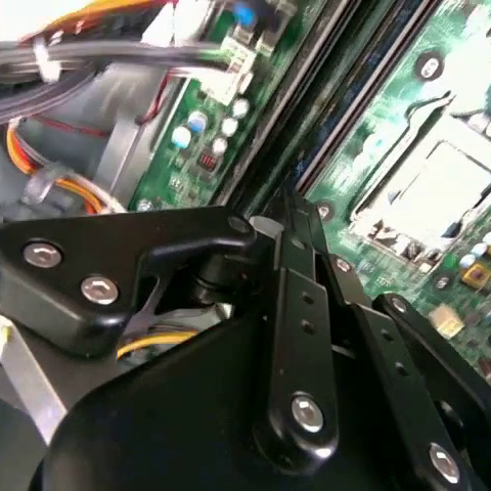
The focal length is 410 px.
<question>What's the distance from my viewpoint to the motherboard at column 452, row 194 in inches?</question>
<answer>7.1 in.</answer>
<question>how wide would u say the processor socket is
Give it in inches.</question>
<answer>2.6 in.</answer>
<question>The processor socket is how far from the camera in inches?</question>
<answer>6.9 in.</answer>
